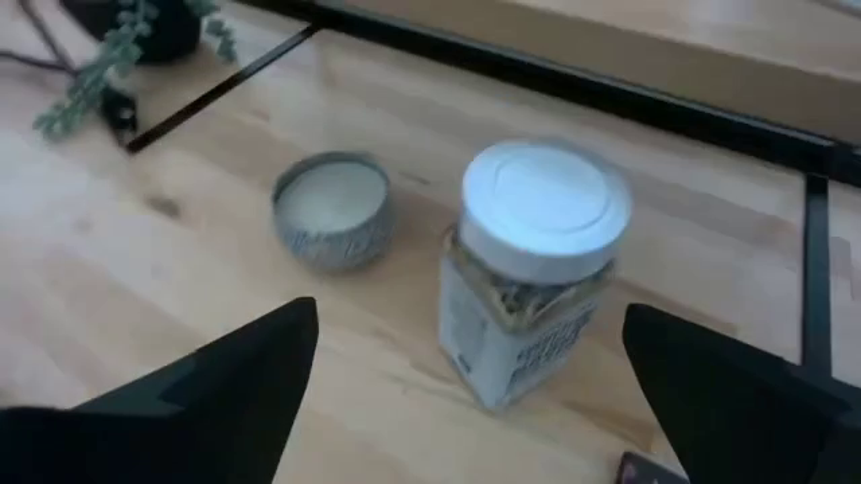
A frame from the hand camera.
**Question:** Is the small round tin small enough across to fit a 3.6 centimeters opening?
**Answer:** Nope.

**Question:** What's the grasp width for the white lid?
**Answer:** 4.1 centimeters.

**Question:** Between the white lid at [545, 217] and the small round tin at [332, 209], what's the distance?
**Answer:** 13.0 centimeters.

**Question:** What distance separates the small round tin from the camera?
**Answer:** 21.3 centimeters.

